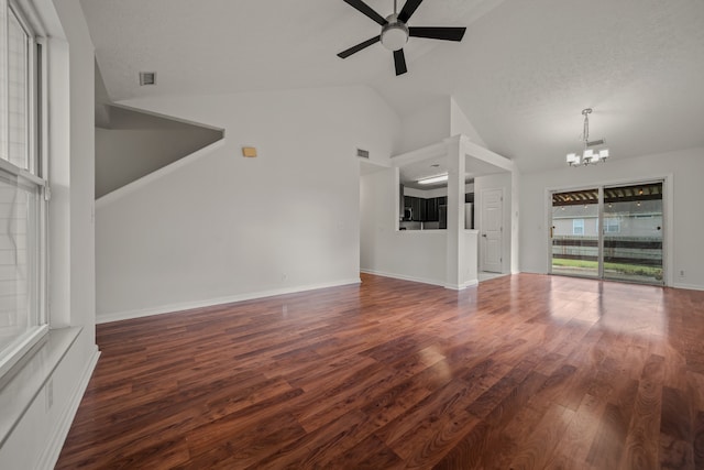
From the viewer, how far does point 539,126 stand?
16.8ft

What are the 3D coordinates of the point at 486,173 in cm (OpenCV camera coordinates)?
(332, -152, 657)

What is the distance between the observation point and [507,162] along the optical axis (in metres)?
6.15

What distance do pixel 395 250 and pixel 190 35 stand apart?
473cm

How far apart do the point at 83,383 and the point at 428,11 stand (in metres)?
4.81

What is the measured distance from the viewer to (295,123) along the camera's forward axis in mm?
4488

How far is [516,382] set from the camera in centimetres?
179

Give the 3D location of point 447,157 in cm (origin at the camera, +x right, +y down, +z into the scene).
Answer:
(187, -152, 526)

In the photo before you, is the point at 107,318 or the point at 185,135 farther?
the point at 185,135

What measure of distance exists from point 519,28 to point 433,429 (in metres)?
4.94

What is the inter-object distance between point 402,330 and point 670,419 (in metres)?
1.76

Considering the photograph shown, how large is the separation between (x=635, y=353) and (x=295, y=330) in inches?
117

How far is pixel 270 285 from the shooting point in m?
4.21

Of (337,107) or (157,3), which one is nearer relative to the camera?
(157,3)

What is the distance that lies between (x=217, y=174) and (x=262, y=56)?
162 cm

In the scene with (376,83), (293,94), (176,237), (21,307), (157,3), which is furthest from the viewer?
(376,83)

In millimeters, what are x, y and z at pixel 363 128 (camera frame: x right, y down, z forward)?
(235, -2174, 5438)

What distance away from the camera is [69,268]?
1.56 meters

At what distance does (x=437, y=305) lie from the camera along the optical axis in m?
3.67

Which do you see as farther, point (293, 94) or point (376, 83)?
point (376, 83)

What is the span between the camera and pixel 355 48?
304 centimetres

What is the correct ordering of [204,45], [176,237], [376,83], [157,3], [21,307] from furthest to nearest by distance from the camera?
[376,83] > [176,237] > [204,45] > [157,3] > [21,307]

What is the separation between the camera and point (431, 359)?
2113 mm
